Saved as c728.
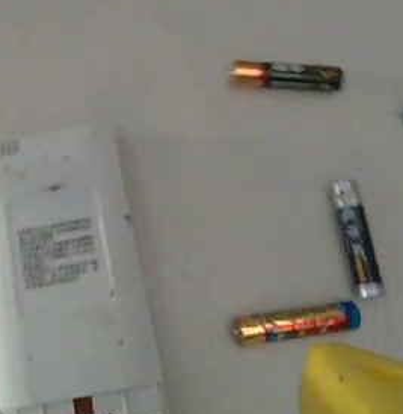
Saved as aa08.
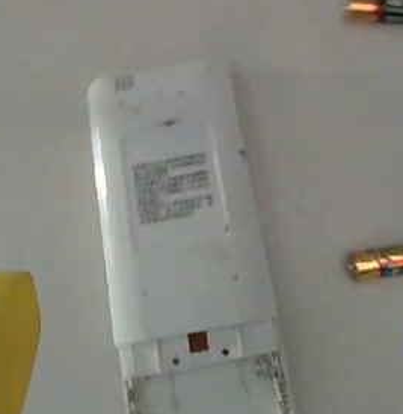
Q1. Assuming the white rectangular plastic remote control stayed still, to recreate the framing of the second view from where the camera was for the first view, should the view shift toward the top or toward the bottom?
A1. toward the bottom

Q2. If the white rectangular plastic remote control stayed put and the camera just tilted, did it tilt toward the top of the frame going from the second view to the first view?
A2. yes

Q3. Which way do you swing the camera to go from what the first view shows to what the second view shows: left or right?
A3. left

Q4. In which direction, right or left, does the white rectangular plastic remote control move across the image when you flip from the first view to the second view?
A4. right

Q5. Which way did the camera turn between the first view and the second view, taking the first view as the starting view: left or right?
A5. left

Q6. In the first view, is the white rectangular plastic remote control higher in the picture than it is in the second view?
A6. no

